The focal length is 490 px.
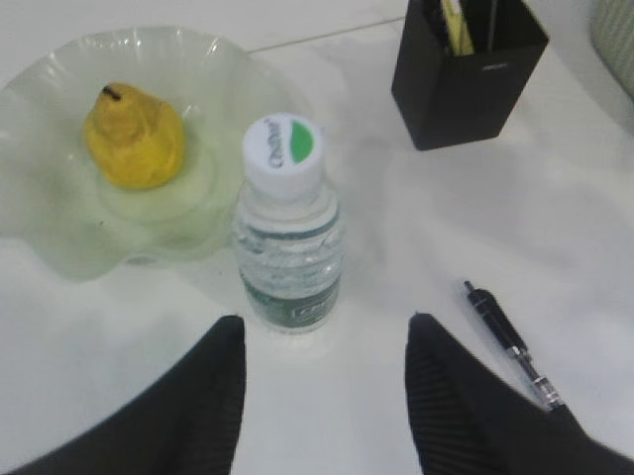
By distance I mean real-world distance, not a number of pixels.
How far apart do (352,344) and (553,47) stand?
35.2cm

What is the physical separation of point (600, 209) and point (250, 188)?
0.999 feet

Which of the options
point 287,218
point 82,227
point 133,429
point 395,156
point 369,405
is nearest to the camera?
point 133,429

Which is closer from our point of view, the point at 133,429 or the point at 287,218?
the point at 133,429

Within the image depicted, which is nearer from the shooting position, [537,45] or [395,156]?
[537,45]

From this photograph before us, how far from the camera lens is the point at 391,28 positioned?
475 mm

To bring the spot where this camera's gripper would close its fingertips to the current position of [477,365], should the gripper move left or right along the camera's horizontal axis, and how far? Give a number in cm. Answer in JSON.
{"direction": "right", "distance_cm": 2.8}

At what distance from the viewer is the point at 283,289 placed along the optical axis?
24.2 centimetres

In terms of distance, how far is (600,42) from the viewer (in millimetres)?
452

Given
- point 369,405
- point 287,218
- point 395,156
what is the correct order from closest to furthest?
point 287,218, point 369,405, point 395,156

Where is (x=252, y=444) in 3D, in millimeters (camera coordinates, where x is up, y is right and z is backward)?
(-133, -39, -293)

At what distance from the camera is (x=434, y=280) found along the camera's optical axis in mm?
347

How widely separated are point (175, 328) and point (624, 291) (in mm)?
311

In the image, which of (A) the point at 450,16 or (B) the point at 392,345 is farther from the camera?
(A) the point at 450,16

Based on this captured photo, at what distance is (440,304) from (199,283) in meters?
0.17

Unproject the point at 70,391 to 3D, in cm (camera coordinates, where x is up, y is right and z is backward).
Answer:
(-10.6, -15.3, -30.6)

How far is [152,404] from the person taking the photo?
3.16 inches

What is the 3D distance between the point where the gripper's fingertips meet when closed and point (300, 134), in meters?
0.09

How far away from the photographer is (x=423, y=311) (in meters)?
0.34

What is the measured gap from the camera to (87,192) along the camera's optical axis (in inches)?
14.69

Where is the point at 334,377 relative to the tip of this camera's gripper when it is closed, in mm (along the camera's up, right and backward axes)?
(-68, 9, -192)

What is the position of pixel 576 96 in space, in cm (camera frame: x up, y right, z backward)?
(11.1, 23.0, -43.7)

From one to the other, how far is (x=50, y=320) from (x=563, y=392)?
33.6 cm

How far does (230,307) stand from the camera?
33.4 cm

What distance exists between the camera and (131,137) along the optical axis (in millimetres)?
323

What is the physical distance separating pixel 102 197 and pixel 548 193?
0.34 m

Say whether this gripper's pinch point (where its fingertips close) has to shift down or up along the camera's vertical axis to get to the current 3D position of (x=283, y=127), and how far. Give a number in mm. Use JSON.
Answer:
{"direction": "up", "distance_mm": 68}
